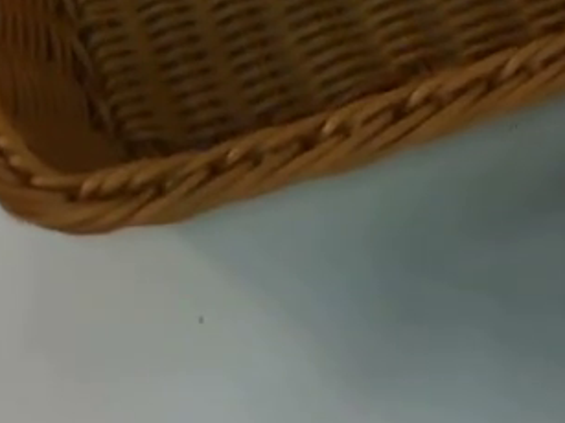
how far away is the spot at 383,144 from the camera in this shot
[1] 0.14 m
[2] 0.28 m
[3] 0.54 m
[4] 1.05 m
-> 2
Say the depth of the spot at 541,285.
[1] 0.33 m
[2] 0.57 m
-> 1
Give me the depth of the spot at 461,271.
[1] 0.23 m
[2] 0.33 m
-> 2
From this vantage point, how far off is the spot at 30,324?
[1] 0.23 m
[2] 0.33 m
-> 2
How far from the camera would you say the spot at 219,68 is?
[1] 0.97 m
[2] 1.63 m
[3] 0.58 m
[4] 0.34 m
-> 4
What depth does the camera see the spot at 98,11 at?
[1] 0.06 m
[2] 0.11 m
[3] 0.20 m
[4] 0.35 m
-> 4
